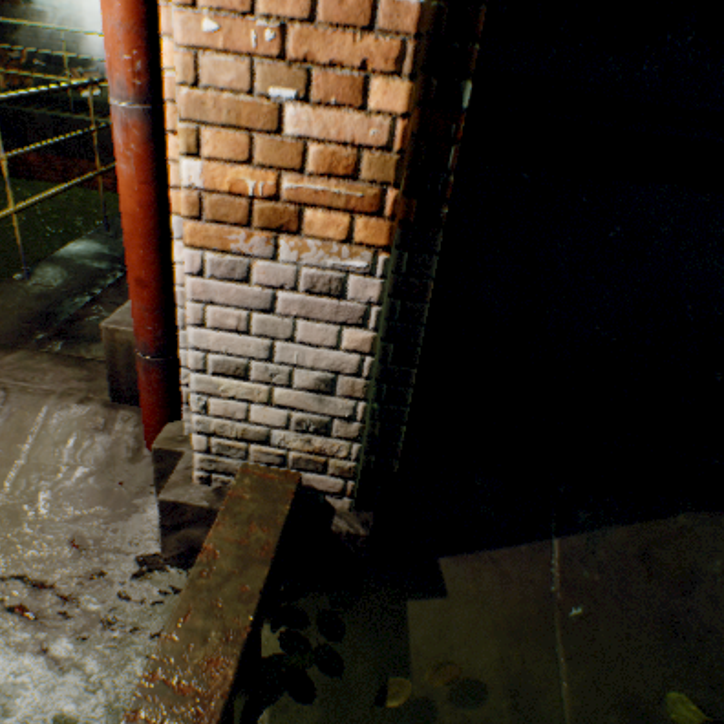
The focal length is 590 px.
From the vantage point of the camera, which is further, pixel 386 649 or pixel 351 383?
pixel 386 649

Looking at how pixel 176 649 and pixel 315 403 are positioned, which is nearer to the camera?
pixel 176 649

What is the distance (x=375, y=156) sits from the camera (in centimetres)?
165

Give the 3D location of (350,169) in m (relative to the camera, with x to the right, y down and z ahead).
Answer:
(-0.04, -0.55, 1.68)

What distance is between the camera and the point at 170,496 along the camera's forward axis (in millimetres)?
2296

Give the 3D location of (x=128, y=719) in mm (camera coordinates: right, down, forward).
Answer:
(-582, 889, 1433)

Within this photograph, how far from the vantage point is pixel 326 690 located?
215 centimetres

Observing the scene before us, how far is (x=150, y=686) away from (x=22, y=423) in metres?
1.82

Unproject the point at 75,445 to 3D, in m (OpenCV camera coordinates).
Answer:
(-1.38, 0.40, 2.79)

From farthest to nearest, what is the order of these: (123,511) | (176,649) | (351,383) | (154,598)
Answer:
(123,511) > (154,598) > (351,383) > (176,649)

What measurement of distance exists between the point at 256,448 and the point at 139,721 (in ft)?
3.26

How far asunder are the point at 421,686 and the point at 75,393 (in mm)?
2134

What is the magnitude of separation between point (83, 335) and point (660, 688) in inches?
142

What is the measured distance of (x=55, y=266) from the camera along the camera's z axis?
486cm

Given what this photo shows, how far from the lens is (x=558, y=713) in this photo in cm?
218

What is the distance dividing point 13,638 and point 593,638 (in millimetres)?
2289

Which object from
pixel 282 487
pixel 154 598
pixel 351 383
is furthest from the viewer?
pixel 154 598

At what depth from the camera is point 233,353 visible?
2037mm

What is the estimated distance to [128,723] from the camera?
143cm

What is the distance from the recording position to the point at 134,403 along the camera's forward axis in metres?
2.92

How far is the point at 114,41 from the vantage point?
190 cm

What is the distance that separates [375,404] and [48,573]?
1532mm

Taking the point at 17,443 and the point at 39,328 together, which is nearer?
the point at 17,443
